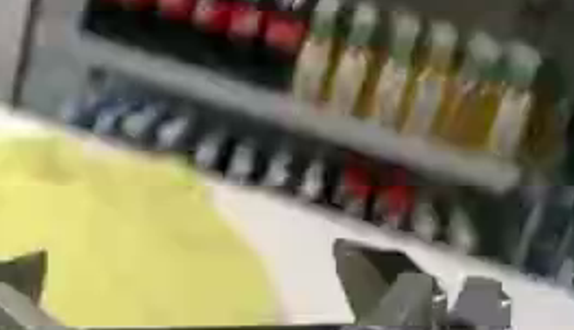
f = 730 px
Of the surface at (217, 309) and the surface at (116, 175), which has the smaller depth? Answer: The surface at (217, 309).
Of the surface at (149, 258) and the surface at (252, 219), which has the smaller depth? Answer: The surface at (149, 258).
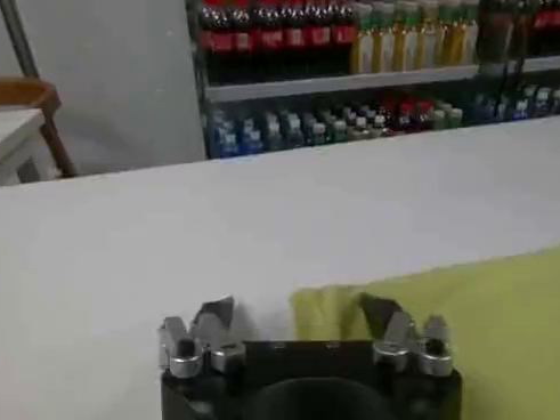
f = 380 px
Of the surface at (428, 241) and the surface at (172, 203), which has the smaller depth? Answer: The surface at (428, 241).
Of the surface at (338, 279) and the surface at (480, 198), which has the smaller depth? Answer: The surface at (338, 279).
